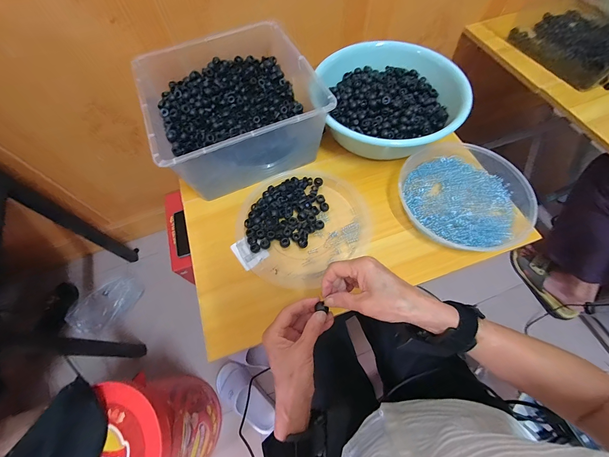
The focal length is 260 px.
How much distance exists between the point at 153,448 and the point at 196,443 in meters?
0.16

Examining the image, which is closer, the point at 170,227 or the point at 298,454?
the point at 298,454

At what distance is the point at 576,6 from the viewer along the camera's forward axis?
0.70 metres

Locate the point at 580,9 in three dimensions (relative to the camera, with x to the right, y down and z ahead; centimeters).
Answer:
(72.7, -57.8, 69.7)

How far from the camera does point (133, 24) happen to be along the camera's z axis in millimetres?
496

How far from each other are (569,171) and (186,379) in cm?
137.8

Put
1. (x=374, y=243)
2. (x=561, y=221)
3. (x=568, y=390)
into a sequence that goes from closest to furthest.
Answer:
1. (x=568, y=390)
2. (x=374, y=243)
3. (x=561, y=221)

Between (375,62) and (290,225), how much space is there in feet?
1.41

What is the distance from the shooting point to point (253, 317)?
431mm

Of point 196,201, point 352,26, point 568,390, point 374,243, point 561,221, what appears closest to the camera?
point 568,390

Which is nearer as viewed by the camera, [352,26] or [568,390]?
[568,390]

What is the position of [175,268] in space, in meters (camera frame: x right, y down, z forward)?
(-0.387, 0.119, 0.791)

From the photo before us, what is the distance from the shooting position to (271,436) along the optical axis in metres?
0.29

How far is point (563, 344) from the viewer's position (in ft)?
2.85

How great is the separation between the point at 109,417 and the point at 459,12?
1.28 metres

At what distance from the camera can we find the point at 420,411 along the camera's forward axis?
362 mm

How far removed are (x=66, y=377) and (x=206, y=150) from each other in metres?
0.78

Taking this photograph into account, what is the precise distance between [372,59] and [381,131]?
0.22m

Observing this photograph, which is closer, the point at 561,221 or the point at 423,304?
the point at 423,304

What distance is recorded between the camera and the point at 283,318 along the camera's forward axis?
12.90 inches

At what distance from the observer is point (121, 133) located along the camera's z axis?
66.7cm

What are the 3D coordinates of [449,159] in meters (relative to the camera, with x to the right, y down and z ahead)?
(0.292, -0.138, 0.530)

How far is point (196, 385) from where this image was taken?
726 mm
